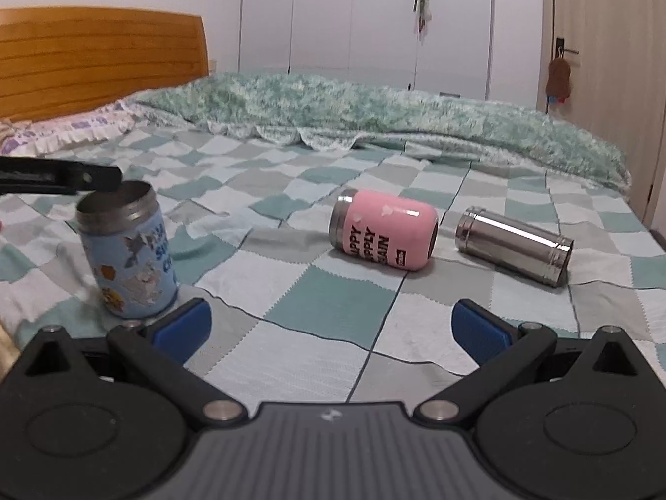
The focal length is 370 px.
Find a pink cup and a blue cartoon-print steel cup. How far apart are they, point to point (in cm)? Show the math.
Pink cup: at (383, 234), depth ≈ 40.1 cm
Blue cartoon-print steel cup: at (131, 252), depth ≈ 27.0 cm
Difference across the image ≈ 22.1 cm
Depth difference = 40.1 − 27.0 = 13.1 cm
Straight-line distance = √(difference across the image² + depth difference²) = √(22.1² + 13.1²) = 25.7 cm
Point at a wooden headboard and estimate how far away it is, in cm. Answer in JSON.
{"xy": [63, 54], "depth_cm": 116.8}
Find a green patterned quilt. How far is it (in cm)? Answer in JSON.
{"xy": [381, 114], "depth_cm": 102.6}
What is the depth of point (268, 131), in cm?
106.6
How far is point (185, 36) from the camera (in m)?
1.860
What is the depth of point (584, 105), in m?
1.685
